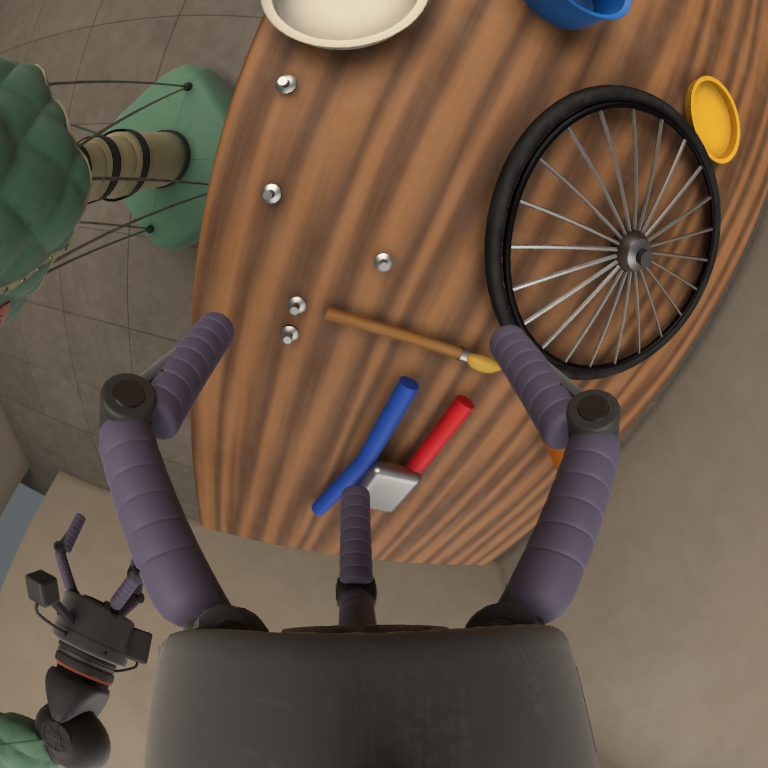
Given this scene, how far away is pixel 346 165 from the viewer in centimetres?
30.4

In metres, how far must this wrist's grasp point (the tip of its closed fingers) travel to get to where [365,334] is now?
0.303

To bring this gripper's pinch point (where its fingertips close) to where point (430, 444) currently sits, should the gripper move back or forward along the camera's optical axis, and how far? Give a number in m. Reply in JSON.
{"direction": "forward", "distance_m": 0.379}

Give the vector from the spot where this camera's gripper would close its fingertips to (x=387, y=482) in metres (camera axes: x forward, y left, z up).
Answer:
(0.395, -0.015, -0.148)

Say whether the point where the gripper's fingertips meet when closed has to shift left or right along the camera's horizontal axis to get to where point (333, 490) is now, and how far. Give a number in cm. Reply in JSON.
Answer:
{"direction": "left", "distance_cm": 7.7}

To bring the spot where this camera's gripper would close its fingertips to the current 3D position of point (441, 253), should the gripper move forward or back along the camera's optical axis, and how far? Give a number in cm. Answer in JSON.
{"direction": "forward", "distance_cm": 23.8}

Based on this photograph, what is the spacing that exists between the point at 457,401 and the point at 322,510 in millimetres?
325

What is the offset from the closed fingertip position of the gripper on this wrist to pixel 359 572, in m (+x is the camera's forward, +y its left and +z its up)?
(-0.006, 0.001, -0.069)

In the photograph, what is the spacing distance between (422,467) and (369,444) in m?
0.096

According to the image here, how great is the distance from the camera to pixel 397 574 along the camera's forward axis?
91.38 inches

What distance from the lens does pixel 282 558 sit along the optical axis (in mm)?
2123

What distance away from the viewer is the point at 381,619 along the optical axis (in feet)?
6.520

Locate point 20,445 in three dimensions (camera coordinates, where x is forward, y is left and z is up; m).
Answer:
(1.612, 2.887, -0.488)

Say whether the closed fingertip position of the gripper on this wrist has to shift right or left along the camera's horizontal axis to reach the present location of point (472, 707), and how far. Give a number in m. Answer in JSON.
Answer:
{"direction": "right", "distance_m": 0.019}

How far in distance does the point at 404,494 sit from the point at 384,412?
6.48 inches

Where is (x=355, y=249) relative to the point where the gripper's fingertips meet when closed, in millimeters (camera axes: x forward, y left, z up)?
(231, 22, 154)

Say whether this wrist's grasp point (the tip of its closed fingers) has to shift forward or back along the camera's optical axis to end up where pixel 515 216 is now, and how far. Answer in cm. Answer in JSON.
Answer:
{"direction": "forward", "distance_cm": 17.8}

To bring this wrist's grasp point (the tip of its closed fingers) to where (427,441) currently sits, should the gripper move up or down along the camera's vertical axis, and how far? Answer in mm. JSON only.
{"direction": "down", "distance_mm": 81}

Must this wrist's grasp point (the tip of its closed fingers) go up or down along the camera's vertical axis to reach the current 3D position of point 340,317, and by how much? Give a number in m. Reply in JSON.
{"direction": "up", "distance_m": 0.083}

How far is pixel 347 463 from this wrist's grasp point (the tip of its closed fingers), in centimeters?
45.7
